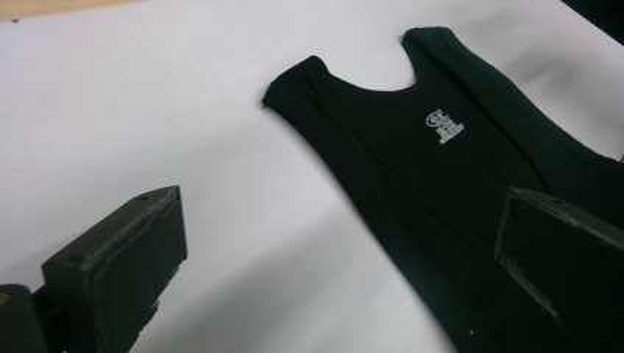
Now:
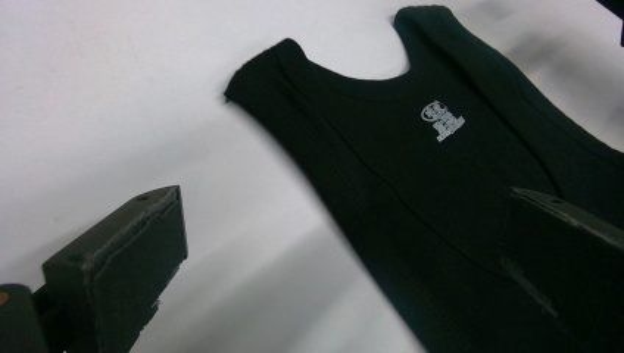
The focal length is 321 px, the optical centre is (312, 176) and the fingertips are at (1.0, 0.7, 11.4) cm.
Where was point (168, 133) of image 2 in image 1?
[219, 132]
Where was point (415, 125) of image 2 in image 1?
[421, 130]
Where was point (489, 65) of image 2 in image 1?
[486, 79]
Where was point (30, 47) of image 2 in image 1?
[110, 63]
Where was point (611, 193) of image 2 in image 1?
[594, 192]
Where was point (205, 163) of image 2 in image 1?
[249, 157]
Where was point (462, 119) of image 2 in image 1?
[462, 126]
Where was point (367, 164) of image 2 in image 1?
[381, 161]
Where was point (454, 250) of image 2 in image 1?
[454, 233]
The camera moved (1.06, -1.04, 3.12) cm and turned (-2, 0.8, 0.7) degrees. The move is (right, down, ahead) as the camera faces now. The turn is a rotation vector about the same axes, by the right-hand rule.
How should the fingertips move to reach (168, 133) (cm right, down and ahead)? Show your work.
Match in image 1: (219, 132)
Lens distortion: small
Corrected for the turn = (219, 132) rotated by (2, -0.8, -0.7) degrees = (213, 121)
Shift in x = 213 - 168 = 45 px
Pixels from centre = 213 - 312 = -99 px
Depth = (focal length × move right - pixels from centre × move ahead) / shift = (321 × 1.06 - (-99) × 3.12) / 45 = (340.26 - (-308.88)) / 45 = 649.14 / 45 = 14.4 cm
Right of the camera = (x - centre x) × depth / focal length = (168 - 312) × 14.4 / 321 = -6.5 cm
Down from the camera = (y - centre y) × depth / focal length = (133 - 176) × 14.4 / 321 = -1.9 cm
Offset = (right, down, depth) - fingertips = (-6.5, -1.9, 14.4) - (1.0, 0.7, 11.4) = (-7.5, -2.6, 3.0) cm
Between the fingers? no
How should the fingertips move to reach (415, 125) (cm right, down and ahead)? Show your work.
Match in image 1: (421, 130)
Lens distortion: small
Corrected for the turn = (421, 130) rotated by (2, -0.8, -0.7) degrees = (416, 117)
Shift in y = 117 - 125 = -8 px, too small to triangulate
Depth by eye ≈ 18.7 cm
Right of the camera = (x - centre x) × depth / focal length = (415 - 312) × 18.7 / 321 = 6.0 cm
Down from the camera = (y - centre y) × depth / focal length = (125 - 176) × 18.7 / 321 = -3.0 cm
Offset = (right, down, depth) - fingertips = (6.0, -3.0, 18.7) - (1.0, 0.7, 11.4) = (5.0, -3.7, 7.3) cm
Between the fingers? no
